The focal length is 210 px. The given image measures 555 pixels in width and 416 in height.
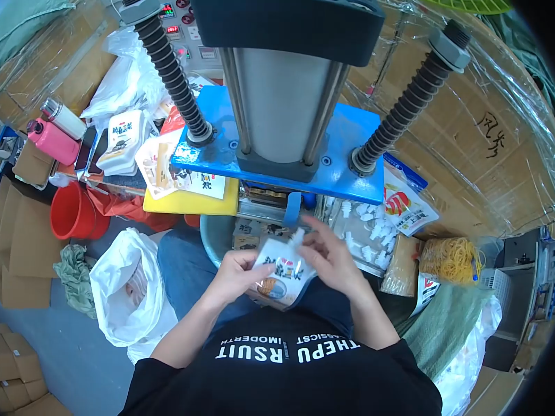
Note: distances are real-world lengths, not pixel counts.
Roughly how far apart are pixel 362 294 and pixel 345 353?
96 mm

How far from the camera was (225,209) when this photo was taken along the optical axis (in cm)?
40.9

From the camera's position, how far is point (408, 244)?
1.297 ft

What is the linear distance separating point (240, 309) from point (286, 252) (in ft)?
0.716

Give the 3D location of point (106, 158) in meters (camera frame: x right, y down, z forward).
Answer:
(-0.411, -0.121, 0.386)

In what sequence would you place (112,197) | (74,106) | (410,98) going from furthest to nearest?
(112,197) > (74,106) > (410,98)

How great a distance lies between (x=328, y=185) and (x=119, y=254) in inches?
30.10

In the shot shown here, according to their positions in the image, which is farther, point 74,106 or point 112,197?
point 112,197

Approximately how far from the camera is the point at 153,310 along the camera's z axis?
568 mm

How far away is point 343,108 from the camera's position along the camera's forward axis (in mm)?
235

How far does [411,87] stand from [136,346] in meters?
0.928

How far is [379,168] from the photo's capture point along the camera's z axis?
8.43 inches

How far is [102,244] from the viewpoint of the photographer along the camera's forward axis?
99.3 centimetres

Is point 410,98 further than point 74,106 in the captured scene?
No

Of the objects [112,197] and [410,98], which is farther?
[112,197]

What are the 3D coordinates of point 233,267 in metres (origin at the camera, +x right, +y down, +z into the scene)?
(-0.068, 0.092, 0.320)

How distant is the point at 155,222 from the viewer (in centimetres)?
100.6

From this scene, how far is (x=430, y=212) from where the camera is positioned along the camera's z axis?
316mm

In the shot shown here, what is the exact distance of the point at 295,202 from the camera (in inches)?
14.81

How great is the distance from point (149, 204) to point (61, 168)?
492mm

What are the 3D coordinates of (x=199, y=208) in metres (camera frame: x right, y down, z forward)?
(-0.155, 0.001, 0.407)

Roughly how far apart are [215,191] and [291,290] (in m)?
0.232

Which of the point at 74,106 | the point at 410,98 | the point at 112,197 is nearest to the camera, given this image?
the point at 410,98
